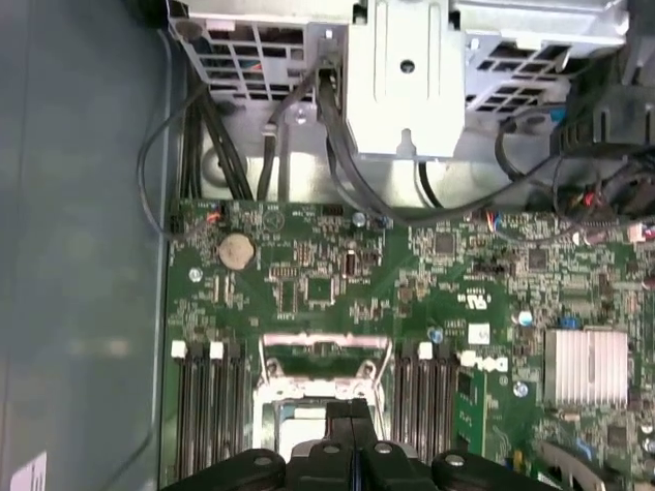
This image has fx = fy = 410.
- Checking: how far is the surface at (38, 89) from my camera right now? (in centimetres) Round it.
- 12 centimetres
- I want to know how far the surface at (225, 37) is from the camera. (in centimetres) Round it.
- 18 centimetres
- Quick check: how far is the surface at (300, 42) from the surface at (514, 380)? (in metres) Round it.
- 0.22 metres
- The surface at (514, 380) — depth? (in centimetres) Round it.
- 24 centimetres
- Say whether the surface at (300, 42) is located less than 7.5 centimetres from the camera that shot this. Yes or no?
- no
